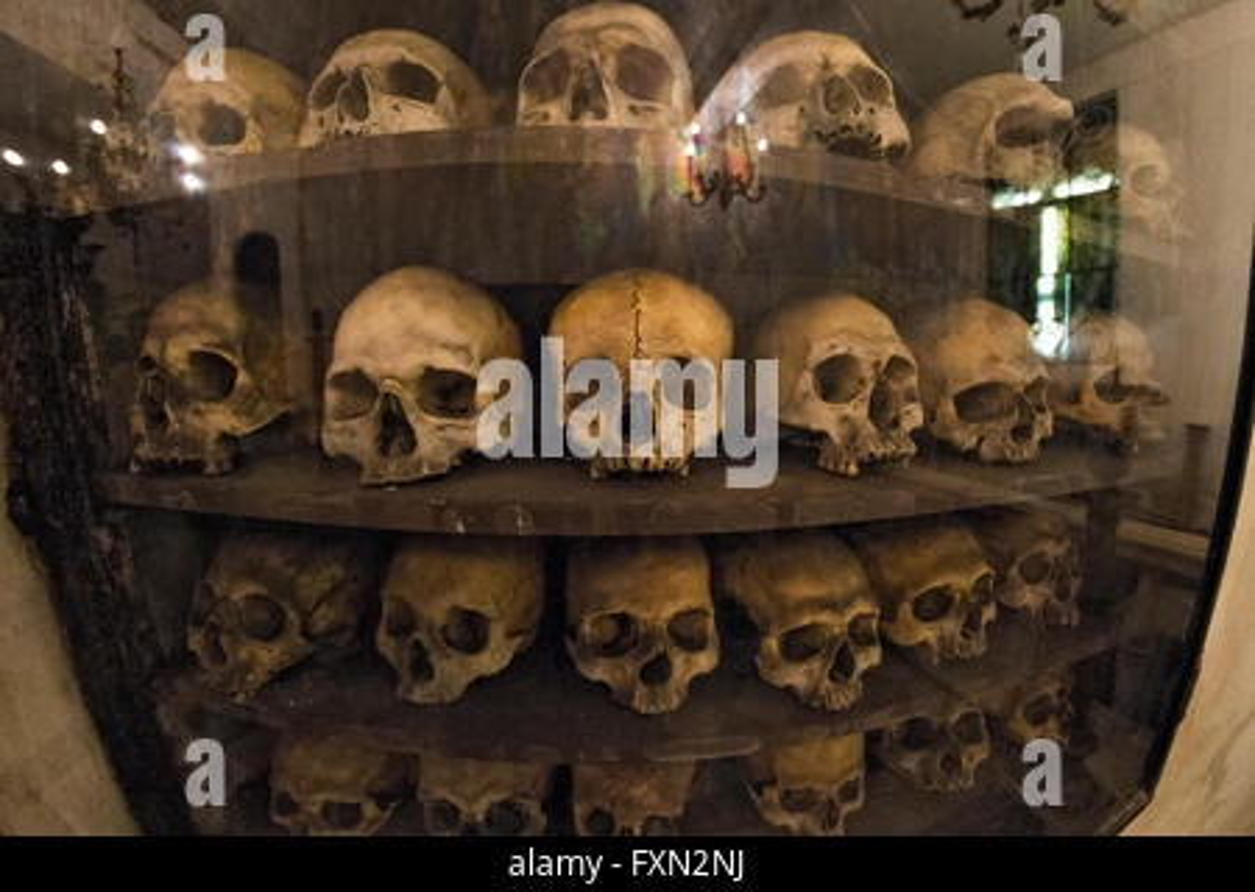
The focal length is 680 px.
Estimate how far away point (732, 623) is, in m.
0.583
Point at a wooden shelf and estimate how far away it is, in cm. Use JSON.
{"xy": [620, 500], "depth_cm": 47.4}
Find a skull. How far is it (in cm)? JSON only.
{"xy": [414, 374], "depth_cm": 52.5}
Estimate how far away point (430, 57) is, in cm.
58.6
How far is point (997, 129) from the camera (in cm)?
60.9
